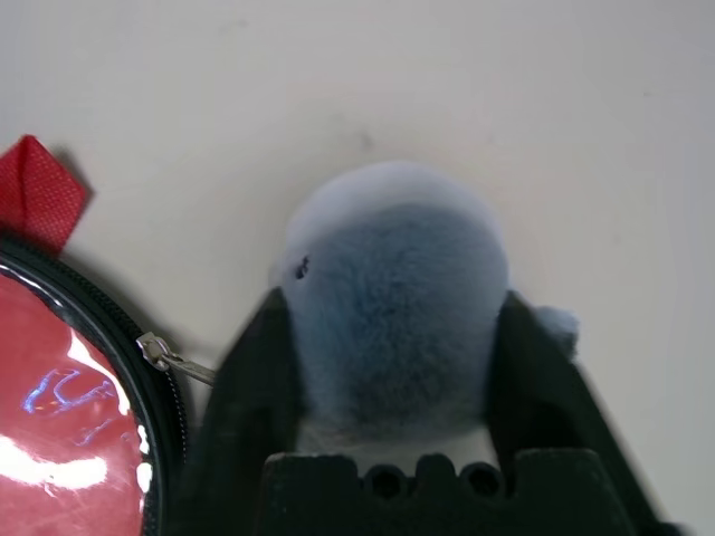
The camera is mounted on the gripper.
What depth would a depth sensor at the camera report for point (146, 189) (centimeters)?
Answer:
Looks like 13.8 cm.
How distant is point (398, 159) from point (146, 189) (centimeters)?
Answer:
My estimate is 8.6 cm.
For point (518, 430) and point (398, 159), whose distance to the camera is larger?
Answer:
The more distant is point (398, 159).
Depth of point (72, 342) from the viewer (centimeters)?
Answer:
Estimated at 12.5 cm.
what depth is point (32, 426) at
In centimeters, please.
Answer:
12.2 cm from the camera.
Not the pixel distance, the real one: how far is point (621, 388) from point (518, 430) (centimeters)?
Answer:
My estimate is 11.7 cm.
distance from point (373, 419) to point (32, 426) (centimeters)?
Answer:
Around 9.6 cm, point to point.
